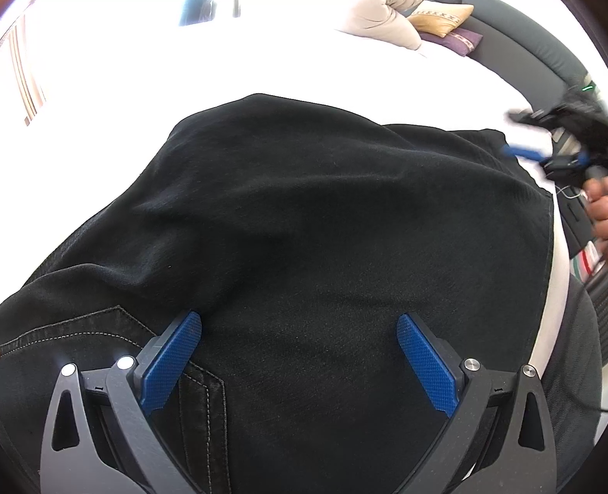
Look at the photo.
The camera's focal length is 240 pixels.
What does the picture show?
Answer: A gripper with blue-padded fingers is over a black garment with a stitched pocket, spread on a white bed, with cushions behind it and another gripper at the right.
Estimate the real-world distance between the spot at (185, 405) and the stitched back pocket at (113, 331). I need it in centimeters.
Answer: 6.0 cm
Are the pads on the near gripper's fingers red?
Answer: No, they're blue.
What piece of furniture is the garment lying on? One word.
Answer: Bed
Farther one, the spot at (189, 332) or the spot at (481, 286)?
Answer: the spot at (481, 286)
